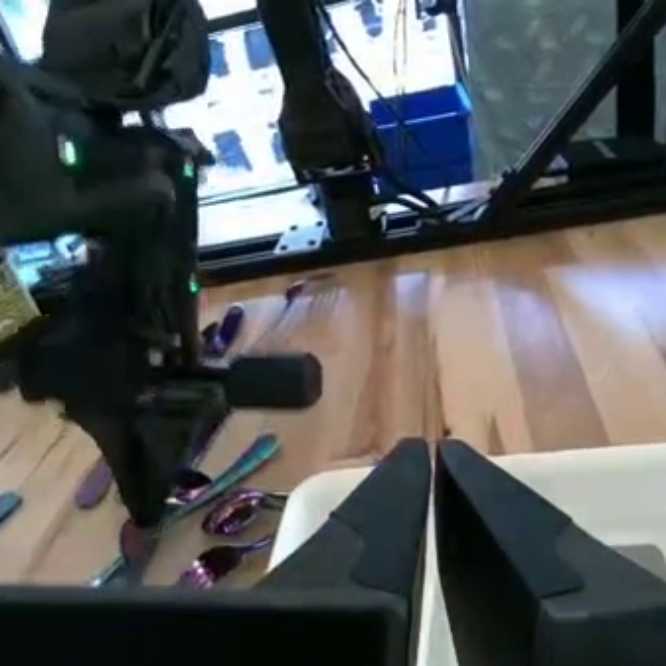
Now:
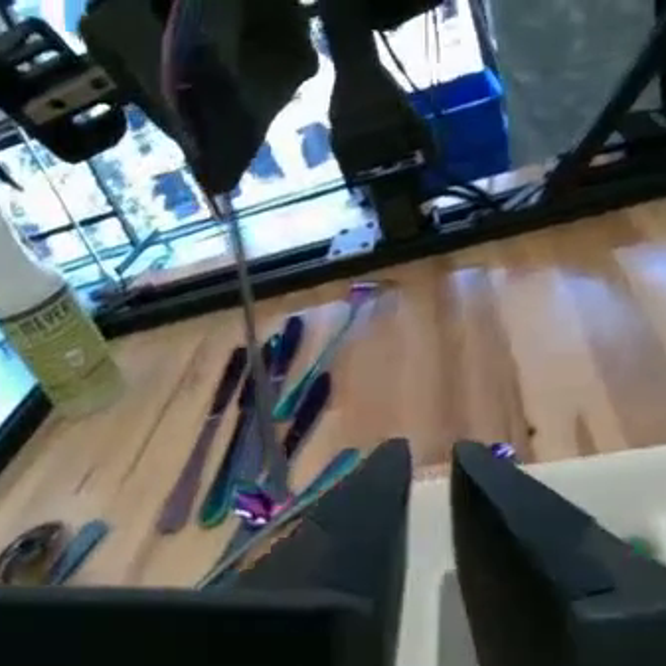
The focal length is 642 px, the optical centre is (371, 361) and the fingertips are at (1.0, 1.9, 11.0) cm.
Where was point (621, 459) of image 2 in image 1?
[527, 461]
